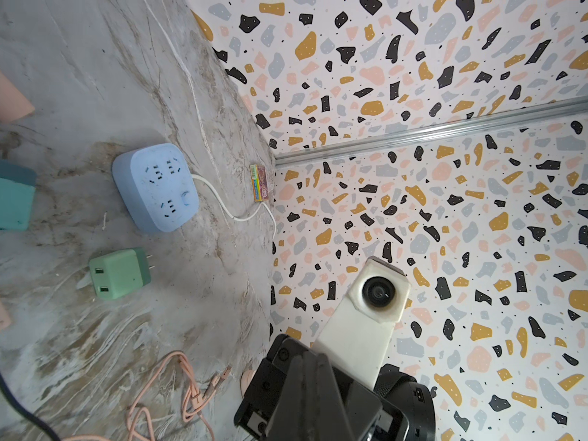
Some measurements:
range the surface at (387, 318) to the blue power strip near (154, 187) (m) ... 0.28
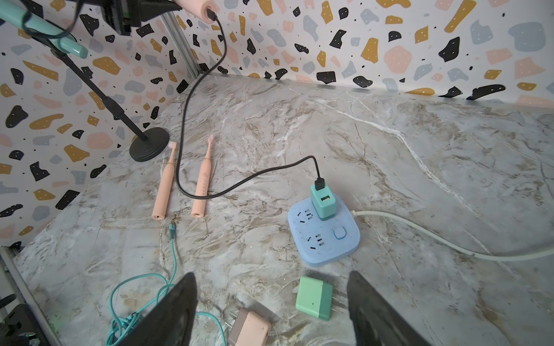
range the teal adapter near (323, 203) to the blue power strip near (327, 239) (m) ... 0.06
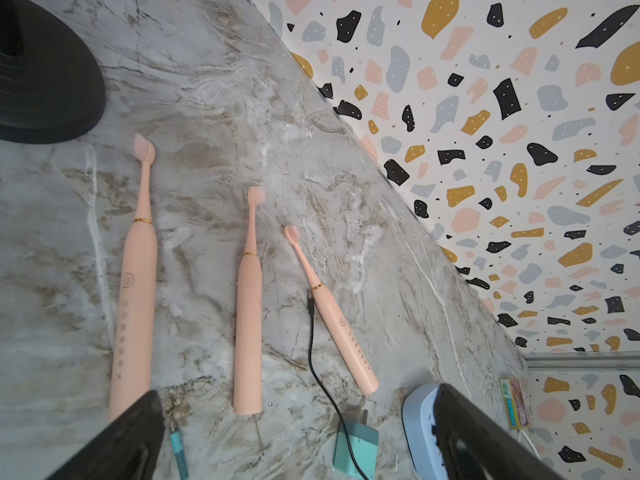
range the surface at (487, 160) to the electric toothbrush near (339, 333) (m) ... 0.40
